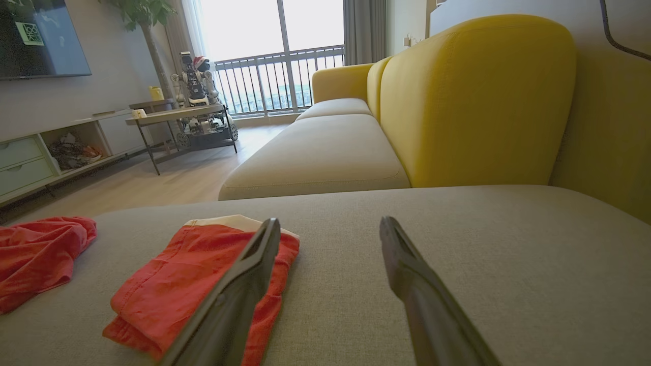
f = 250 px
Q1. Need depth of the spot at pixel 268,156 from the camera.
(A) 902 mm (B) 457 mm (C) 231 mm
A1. A

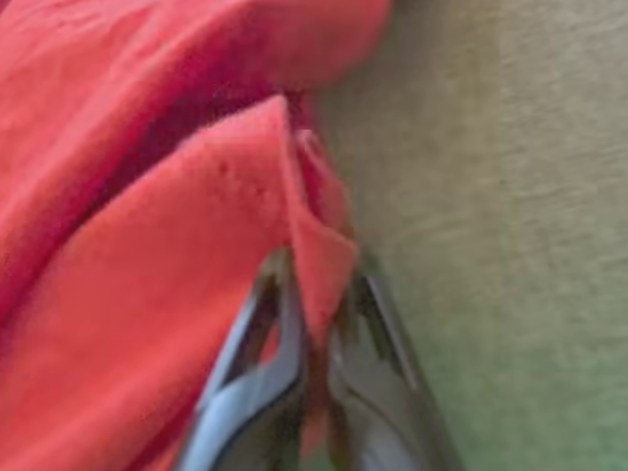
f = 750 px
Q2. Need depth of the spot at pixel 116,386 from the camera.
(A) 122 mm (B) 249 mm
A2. A

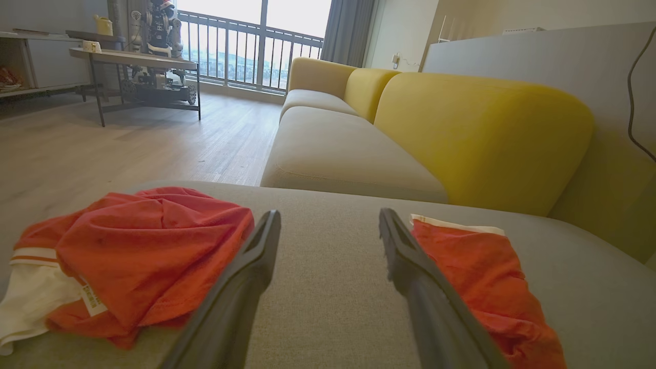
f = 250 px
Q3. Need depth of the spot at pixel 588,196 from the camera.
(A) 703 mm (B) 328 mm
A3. A

